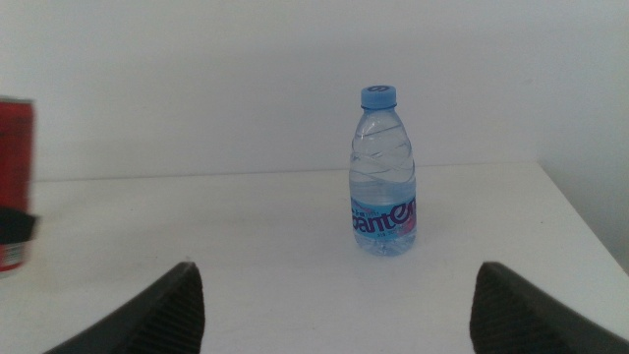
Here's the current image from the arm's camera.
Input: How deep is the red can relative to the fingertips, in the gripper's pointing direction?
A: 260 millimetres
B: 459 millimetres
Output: A
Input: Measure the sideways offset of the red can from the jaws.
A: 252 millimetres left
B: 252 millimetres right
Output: A
